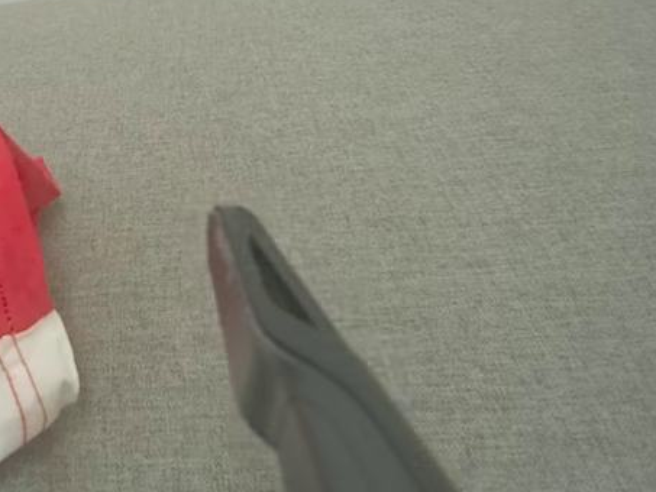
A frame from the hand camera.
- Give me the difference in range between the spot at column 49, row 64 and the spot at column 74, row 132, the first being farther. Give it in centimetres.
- 4.9cm.
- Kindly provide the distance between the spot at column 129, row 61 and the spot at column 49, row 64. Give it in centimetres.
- 4.0cm.
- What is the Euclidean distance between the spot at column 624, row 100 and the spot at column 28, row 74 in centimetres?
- 24.2cm.
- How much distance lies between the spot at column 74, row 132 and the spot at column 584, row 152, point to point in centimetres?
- 18.0cm.
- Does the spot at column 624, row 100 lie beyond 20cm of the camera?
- Yes.
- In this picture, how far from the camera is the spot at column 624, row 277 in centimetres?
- 22.9cm.
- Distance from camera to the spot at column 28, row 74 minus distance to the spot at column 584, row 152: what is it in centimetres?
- 4.1cm.
